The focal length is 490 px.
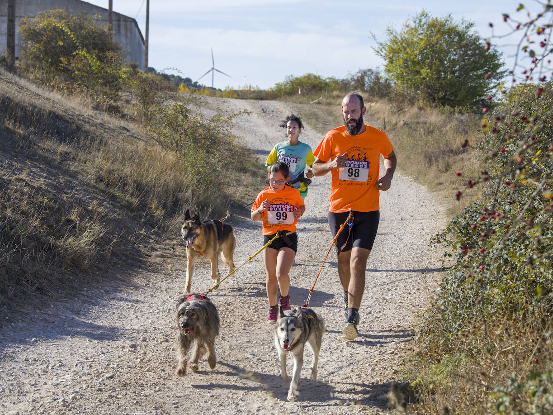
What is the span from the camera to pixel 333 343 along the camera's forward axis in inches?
209

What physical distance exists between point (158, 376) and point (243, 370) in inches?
31.4

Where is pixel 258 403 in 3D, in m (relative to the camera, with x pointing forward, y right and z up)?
(4.06, -0.15, -1.64)

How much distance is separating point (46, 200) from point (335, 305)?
16.3 ft

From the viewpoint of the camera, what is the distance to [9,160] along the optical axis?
9.03 meters

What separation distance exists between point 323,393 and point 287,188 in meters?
2.29

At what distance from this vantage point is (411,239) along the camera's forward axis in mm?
9926

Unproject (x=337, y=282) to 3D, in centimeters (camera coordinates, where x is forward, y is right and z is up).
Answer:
(761, 95, -118)

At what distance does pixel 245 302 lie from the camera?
6718mm

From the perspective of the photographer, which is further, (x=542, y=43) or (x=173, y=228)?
(x=173, y=228)

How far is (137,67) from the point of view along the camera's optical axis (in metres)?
28.4

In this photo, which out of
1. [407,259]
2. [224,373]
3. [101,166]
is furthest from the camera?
[101,166]

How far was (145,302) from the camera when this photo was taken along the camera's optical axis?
6.62 m

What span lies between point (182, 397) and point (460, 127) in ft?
61.0

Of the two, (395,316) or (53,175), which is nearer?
(395,316)

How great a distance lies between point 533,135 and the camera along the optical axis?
2894mm

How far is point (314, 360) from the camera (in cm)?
446

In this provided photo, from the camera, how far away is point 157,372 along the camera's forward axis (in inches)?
182

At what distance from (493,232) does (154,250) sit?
6793 mm

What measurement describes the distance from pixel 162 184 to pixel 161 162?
3.34 ft

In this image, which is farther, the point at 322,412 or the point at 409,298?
the point at 409,298

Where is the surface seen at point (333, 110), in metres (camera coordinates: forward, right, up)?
(32.51, 3.78, 6.50)

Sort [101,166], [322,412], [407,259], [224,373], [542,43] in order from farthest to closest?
[101,166] → [407,259] → [224,373] → [322,412] → [542,43]
